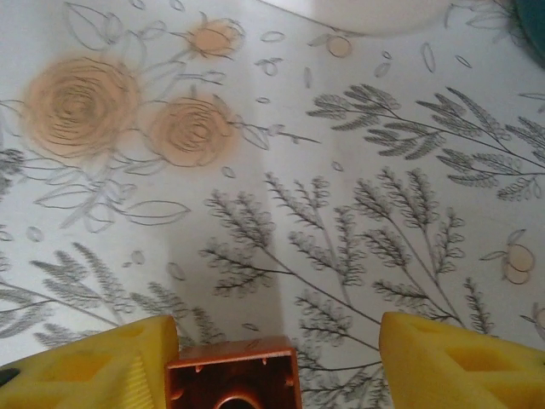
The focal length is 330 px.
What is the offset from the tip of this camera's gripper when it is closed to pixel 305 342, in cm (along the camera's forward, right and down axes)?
(0.9, 0.8, 0.7)

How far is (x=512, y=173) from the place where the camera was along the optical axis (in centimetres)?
11.8

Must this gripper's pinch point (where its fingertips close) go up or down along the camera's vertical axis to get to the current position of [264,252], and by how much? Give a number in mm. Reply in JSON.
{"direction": "up", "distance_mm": 20}

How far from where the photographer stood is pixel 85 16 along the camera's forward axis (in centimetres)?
12.6

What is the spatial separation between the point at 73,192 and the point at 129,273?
34mm

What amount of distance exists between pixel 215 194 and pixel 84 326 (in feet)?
0.188

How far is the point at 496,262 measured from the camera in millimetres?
110

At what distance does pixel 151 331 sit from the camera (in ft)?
0.259

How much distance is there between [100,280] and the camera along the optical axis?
10.4 cm

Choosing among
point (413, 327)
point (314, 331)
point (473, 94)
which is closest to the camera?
point (413, 327)

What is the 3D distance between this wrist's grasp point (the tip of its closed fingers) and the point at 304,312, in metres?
0.014

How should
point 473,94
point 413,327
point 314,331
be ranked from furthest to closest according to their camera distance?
1. point 473,94
2. point 314,331
3. point 413,327

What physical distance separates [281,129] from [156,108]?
0.149 ft

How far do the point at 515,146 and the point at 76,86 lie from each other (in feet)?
0.530

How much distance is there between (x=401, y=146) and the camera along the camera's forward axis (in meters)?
0.119

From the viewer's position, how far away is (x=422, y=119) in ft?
0.398

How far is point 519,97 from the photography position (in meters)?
0.125

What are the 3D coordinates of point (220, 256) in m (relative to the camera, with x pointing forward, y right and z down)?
(0.108, -0.018, 0.017)

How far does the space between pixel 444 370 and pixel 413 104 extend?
9.4cm

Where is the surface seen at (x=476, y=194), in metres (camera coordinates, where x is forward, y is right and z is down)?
(0.116, 0.071, -0.003)

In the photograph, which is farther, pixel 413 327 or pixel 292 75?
pixel 292 75

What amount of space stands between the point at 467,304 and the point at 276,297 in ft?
0.204

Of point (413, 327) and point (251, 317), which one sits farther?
point (251, 317)

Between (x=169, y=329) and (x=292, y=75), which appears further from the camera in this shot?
(x=292, y=75)

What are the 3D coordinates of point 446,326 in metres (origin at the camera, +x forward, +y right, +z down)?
(0.079, 0.041, 0.030)

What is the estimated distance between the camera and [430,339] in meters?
0.073

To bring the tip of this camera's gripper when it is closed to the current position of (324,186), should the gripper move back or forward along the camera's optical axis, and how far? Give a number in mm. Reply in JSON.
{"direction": "forward", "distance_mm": 21}
